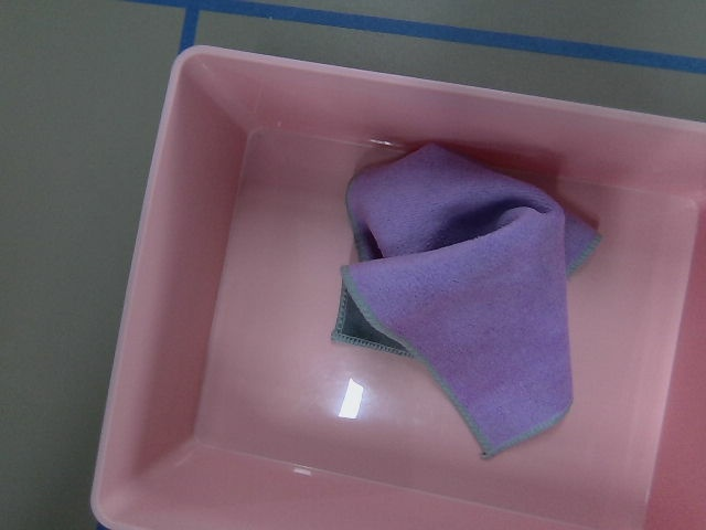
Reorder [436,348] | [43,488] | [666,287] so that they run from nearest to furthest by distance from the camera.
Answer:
[436,348] → [666,287] → [43,488]

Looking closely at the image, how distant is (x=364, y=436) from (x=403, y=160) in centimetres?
18.1

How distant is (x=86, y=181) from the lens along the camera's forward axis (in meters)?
0.362

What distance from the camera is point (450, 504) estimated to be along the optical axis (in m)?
0.330

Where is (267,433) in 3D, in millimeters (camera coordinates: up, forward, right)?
(-115, 344, -59)

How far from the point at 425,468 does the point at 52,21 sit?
1.345ft

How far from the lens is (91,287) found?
35.9cm

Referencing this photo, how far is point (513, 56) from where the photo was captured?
0.342 meters

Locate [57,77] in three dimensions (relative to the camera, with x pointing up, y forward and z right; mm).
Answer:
(134, 367, -214)

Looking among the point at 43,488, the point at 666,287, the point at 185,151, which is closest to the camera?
the point at 185,151

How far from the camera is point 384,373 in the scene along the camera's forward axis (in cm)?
33.9

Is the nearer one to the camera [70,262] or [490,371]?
[490,371]

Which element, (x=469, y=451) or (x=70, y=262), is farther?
(x=70, y=262)

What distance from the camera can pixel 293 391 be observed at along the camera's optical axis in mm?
343

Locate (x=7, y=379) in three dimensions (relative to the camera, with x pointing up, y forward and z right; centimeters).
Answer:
(-8.3, 36.3, -24.8)

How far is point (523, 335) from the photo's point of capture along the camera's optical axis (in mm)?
295

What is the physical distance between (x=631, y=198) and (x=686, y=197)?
0.034 m

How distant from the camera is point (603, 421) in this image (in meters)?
0.328

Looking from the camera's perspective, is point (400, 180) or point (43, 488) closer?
point (400, 180)

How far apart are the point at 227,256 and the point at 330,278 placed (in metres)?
0.072

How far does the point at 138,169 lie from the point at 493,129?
24.2 cm

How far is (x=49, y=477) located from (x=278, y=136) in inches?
11.35

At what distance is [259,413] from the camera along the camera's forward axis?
1.131 ft
